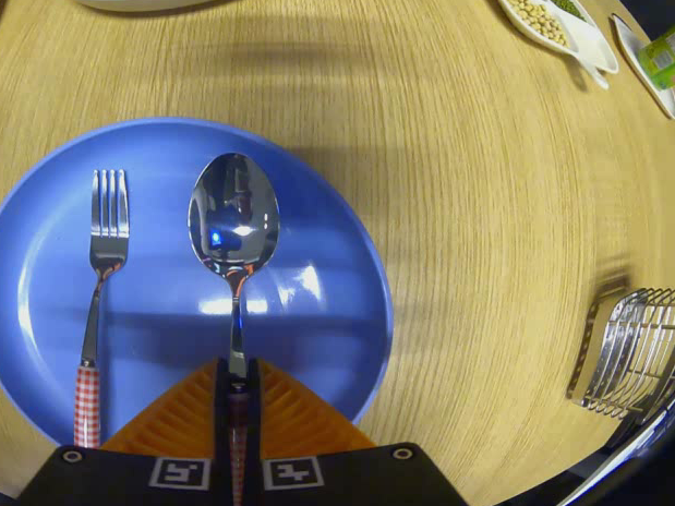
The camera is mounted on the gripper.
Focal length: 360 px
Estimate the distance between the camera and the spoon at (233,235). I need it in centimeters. 14.2 cm
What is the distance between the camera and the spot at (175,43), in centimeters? 16.1 cm
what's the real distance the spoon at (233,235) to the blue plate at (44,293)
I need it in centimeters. 11.2 cm
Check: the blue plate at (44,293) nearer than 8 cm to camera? No
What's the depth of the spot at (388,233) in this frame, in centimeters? 18.3 cm
